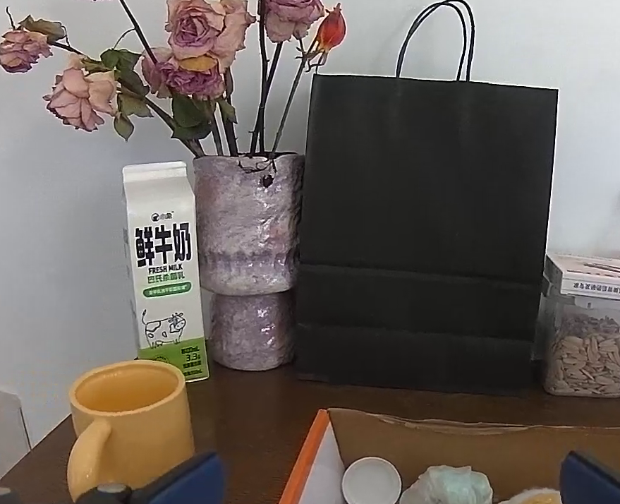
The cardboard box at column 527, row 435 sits 0.325 metres from the camera.
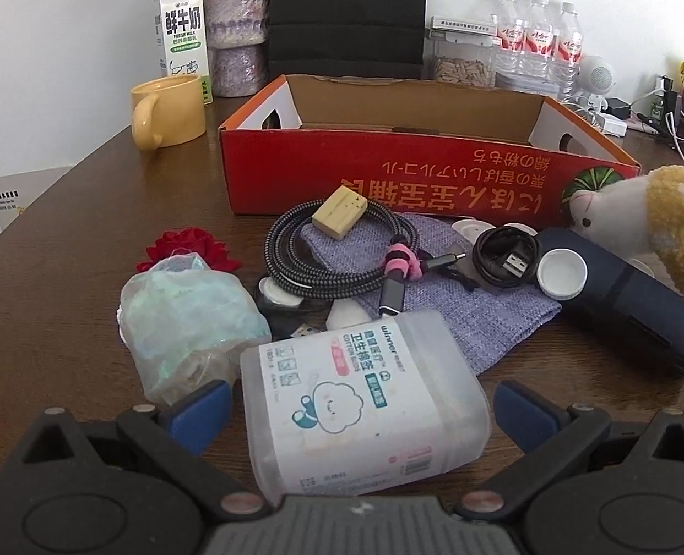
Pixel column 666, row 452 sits 0.068 metres from the camera.
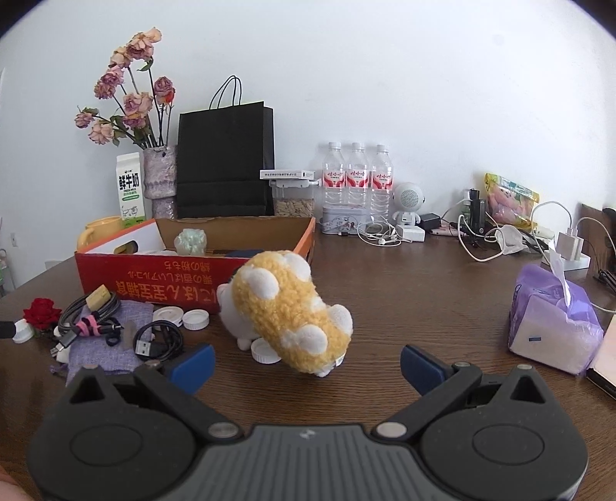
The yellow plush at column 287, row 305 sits 0.196 metres from the camera.
